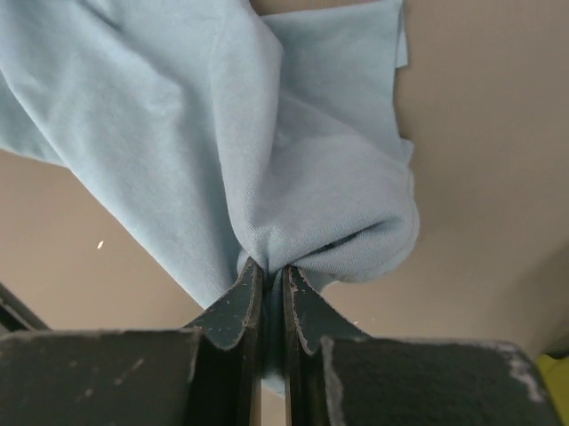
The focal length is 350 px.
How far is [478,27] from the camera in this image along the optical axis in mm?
234

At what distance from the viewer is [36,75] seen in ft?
0.795

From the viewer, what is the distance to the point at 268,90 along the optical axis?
200 mm

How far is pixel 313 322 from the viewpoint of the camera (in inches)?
3.16

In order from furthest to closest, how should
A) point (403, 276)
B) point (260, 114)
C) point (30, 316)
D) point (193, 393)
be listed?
point (30, 316), point (403, 276), point (260, 114), point (193, 393)

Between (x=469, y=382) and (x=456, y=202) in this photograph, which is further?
(x=456, y=202)

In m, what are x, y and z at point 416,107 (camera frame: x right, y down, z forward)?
(0.096, -0.079, 0.252)

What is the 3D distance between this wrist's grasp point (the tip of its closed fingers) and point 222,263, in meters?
0.065

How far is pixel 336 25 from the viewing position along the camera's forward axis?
0.232 m

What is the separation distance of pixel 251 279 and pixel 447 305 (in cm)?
22.8

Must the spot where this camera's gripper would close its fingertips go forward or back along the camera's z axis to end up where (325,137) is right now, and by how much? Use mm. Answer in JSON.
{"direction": "forward", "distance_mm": 68}

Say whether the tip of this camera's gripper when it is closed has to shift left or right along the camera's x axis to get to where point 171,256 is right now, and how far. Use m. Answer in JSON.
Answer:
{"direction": "left", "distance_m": 0.066}

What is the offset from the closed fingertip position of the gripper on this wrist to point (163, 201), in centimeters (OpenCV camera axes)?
(-7.4, -3.0, 7.5)

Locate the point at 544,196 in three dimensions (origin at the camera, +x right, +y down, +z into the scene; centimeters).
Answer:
(19.0, -1.4, 25.2)

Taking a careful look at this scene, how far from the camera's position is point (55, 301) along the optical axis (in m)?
0.349

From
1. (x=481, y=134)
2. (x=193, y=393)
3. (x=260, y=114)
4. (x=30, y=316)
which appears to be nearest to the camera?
(x=193, y=393)

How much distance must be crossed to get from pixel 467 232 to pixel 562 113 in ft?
0.337

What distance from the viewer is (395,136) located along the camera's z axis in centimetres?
24.3

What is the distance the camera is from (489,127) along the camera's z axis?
24.7 centimetres

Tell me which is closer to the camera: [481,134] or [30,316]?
[481,134]

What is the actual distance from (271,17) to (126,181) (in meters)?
0.146

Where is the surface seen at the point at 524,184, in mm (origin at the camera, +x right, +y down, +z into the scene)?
(175, -23, 252)

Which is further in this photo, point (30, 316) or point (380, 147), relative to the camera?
point (30, 316)

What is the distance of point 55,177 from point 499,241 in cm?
38.1

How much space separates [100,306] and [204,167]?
0.693 ft

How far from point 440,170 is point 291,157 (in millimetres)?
127

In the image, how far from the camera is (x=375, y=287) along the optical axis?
0.289m
